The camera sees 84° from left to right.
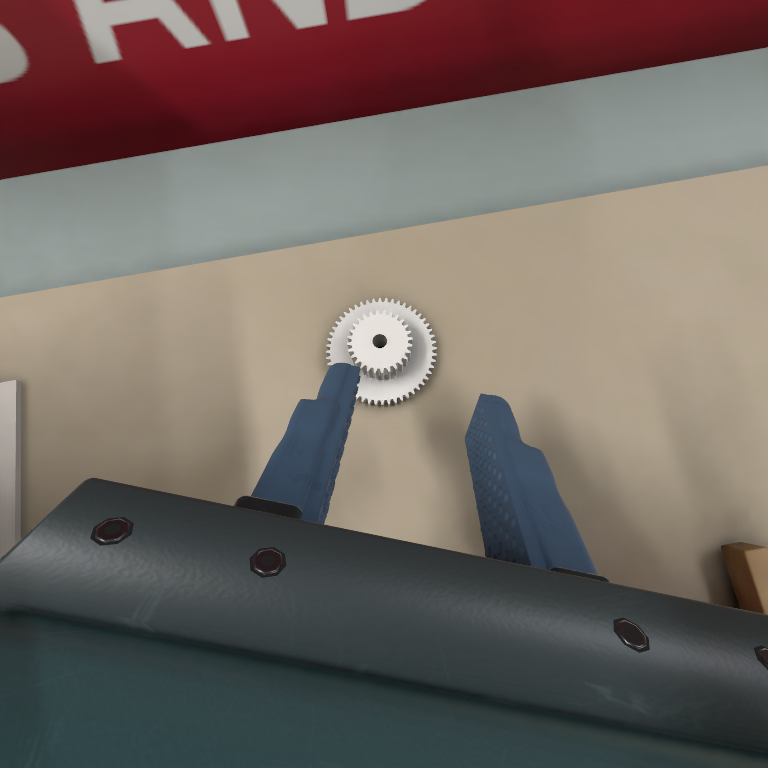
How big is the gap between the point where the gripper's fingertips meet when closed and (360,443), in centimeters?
5.9

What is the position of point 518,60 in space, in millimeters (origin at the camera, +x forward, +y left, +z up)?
(280, -89, 213)

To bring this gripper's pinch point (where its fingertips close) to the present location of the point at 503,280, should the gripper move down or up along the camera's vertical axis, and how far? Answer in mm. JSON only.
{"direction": "up", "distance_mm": 60}

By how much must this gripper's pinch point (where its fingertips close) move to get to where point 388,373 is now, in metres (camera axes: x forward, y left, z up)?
(0.042, 0.009, 0.012)

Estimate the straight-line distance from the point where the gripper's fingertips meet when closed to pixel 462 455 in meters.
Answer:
0.060

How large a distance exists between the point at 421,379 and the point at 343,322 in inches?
1.88

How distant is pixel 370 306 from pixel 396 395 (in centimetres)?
4.7

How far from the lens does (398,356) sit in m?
0.191

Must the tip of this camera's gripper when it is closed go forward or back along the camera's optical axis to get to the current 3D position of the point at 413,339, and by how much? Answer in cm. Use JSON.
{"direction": "forward", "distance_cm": 5.5}

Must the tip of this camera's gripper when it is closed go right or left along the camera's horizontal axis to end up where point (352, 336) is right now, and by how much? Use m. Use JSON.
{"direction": "left", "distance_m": 0.025}

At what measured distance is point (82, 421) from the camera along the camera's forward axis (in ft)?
0.688

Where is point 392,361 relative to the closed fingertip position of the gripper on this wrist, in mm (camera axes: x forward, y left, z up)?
(39, 7, 17)

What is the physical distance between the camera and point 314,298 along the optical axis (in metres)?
0.219

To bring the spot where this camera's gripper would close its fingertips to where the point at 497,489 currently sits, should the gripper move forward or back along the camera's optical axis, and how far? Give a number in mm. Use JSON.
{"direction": "back", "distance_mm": 44}

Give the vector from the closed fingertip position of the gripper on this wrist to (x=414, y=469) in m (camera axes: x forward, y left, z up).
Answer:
(0.047, -0.003, -0.033)

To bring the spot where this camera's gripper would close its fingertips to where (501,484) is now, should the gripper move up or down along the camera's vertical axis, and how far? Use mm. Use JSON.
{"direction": "down", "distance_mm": 19}

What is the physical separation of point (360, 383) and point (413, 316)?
4.2 centimetres

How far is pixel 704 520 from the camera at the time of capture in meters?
0.190

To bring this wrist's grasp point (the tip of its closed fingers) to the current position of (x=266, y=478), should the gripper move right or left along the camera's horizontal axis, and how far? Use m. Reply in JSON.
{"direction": "left", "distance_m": 0.035}

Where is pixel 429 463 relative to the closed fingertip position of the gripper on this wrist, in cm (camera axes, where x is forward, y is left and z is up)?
(4.7, -1.0, -3.0)
